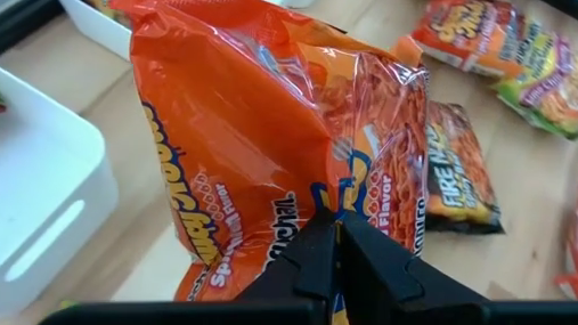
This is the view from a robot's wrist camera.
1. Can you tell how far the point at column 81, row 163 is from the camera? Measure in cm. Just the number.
30.5
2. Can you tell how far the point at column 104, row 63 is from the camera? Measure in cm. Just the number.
36.4
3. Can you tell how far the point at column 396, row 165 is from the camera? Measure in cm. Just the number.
12.7
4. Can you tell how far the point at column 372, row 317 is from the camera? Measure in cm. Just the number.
7.1
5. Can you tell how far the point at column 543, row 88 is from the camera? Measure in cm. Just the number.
40.1
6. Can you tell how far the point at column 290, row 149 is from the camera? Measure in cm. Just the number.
10.7
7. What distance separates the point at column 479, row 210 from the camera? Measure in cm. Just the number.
32.2
